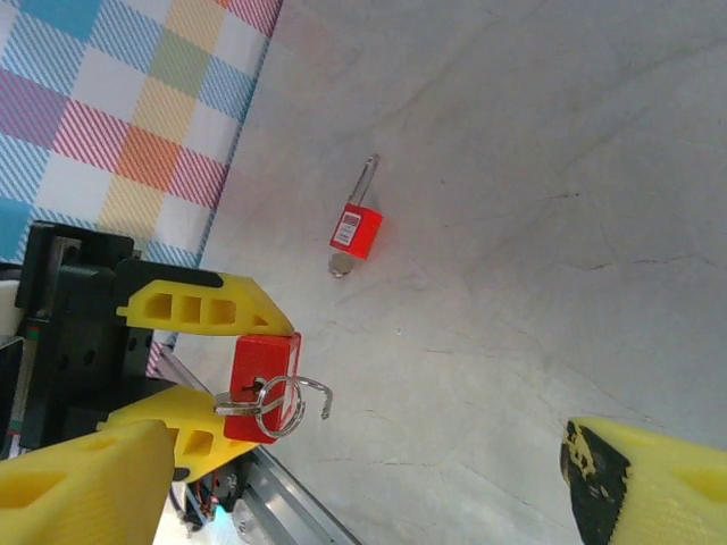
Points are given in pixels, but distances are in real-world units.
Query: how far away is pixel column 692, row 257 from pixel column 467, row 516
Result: Straight-line distance, pixel column 467, row 516 to pixel column 692, row 257: 19.7 cm.
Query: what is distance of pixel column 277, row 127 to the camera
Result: The scene depth at pixel column 277, row 127 is 66.4 cm.
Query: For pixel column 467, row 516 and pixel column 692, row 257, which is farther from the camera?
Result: Of the two, pixel column 467, row 516 and pixel column 692, row 257, the farther is pixel column 467, row 516.
